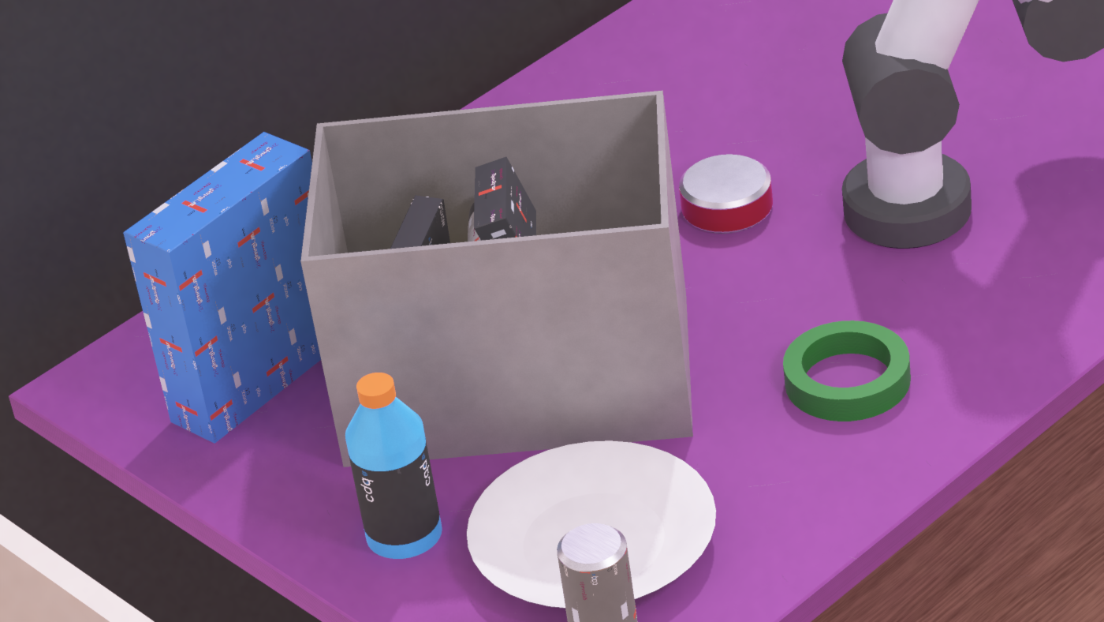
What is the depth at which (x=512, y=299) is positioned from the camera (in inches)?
99.58

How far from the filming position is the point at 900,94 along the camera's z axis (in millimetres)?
2697

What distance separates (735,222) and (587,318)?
33.2 centimetres

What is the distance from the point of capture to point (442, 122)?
2.658m

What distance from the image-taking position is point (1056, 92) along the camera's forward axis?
2.959m

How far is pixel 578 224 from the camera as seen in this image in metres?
2.722

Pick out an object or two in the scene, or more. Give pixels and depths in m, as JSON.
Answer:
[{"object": "plate", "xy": [587, 492], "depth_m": 2.568}, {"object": "can", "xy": [725, 193], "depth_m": 2.831}]

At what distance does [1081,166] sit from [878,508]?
1.657 feet

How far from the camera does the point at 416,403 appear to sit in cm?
259.7

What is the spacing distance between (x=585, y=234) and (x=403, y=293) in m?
0.160

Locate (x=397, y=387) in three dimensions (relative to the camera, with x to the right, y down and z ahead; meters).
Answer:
(-0.129, 0.064, 2.586)

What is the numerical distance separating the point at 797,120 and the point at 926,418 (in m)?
0.471

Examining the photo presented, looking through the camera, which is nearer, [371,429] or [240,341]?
[371,429]

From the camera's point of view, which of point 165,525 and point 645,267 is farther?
point 165,525

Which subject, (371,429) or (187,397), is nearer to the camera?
(371,429)

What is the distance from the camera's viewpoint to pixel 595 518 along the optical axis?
2.542 m

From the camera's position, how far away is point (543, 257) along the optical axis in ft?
8.213

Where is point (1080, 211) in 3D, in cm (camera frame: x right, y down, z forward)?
(48.1, -9.1, 280.5)
